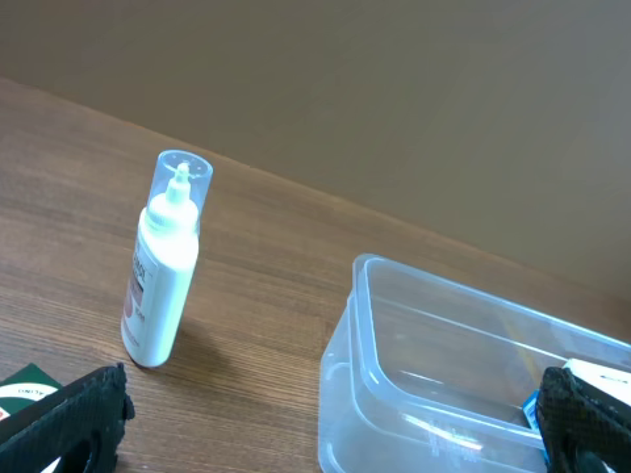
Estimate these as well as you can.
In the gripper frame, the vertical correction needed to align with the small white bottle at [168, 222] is 2.4 centimeters down.
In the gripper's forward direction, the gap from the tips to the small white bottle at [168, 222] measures 14.5 centimeters.
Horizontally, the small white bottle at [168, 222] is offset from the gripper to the left.
